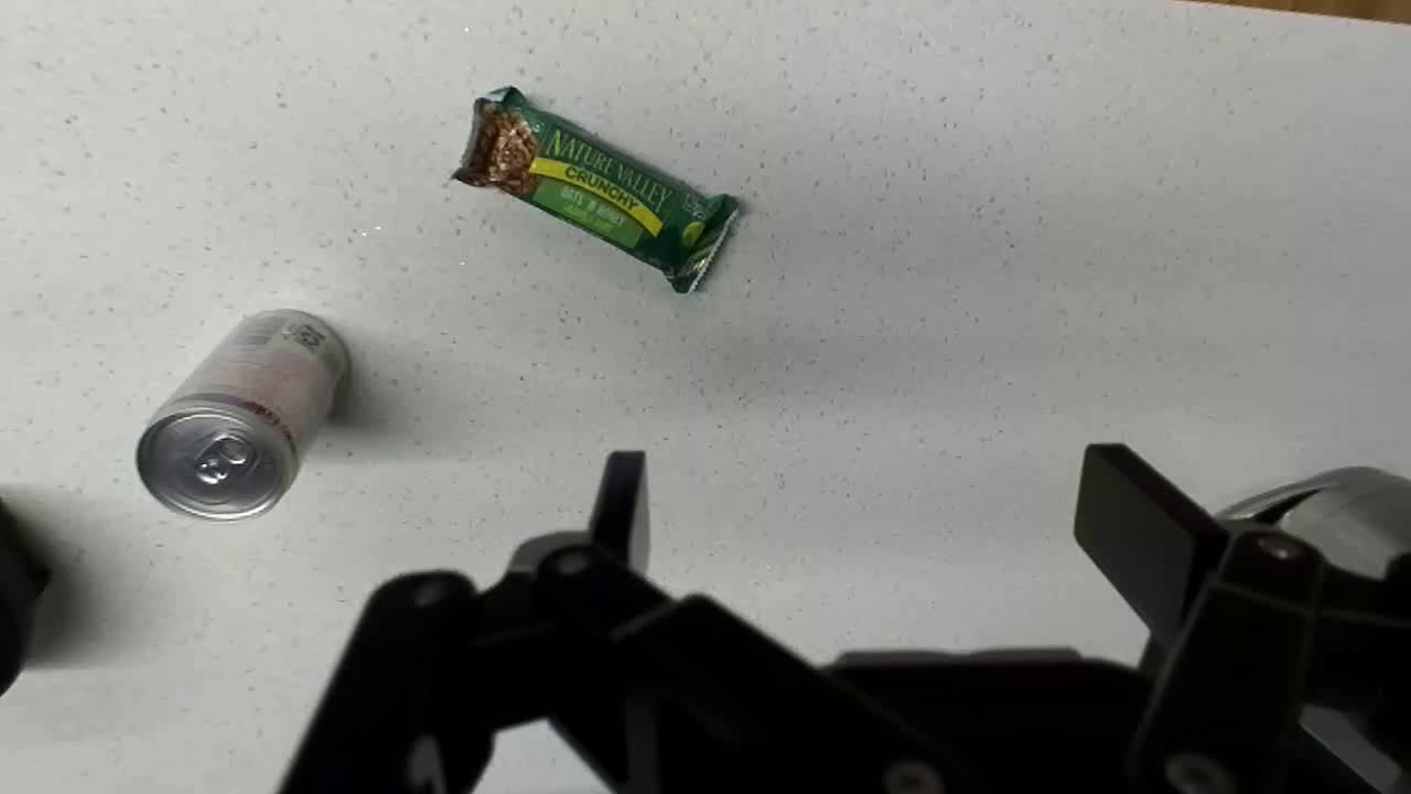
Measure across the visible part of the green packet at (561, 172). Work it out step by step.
True size ≈ 12.8 cm
Endpoints: (473, 128), (715, 249)
Apparent size = √((715 − 473)² + (249 − 128)²) = 271 px
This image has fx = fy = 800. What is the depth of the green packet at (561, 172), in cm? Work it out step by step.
Depth = focal length × true size / apparent size = 800 × 12.8 / 271 = 37.8 cm
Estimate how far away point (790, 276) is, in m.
0.436
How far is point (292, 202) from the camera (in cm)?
37.6
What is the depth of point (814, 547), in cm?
52.3
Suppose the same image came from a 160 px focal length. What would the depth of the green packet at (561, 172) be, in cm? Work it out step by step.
Depth = focal length × true size / apparent size = 160 × 12.8 / 271 = 7.6 cm
